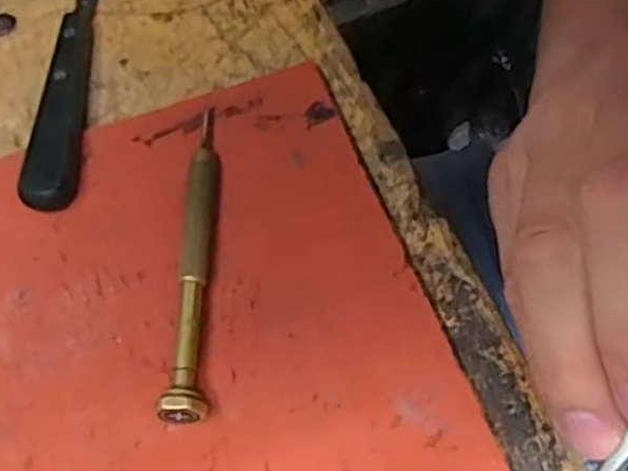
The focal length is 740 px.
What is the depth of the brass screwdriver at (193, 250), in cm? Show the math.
Edges: (205, 112), (191, 422)
True size across the line of sight ≈ 9.7 cm
Size in the image = √((205 − 191)² + (422 − 112)²) = 310 px
Depth = focal length × true size ÷ size in the image = 740 × 9.7 ÷ 310 = 23.2 cm
